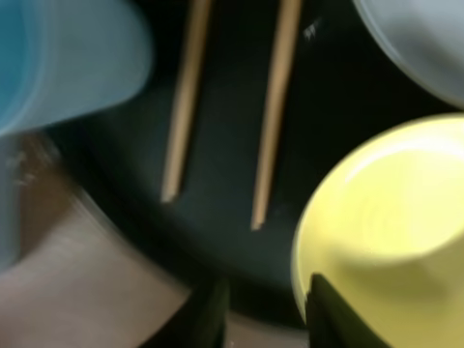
**Question:** In your own frame, how far and which ways do you need to move to touch the light blue cup (cm)? A rough figure will do.
**Answer:** left: 6 cm, up: 7 cm, forward: 2 cm

